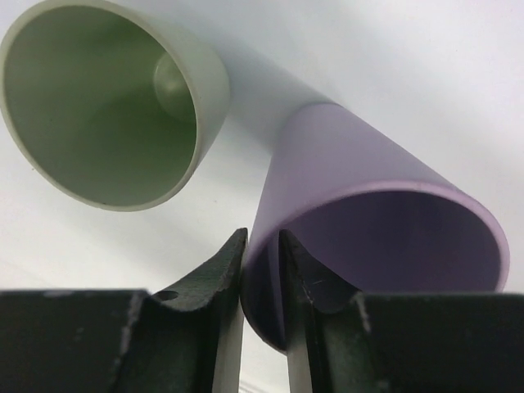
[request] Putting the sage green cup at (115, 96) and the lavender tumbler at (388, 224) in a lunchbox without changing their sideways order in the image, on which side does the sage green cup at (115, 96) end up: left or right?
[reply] Left
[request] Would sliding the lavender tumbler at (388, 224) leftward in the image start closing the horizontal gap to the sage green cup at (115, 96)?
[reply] Yes
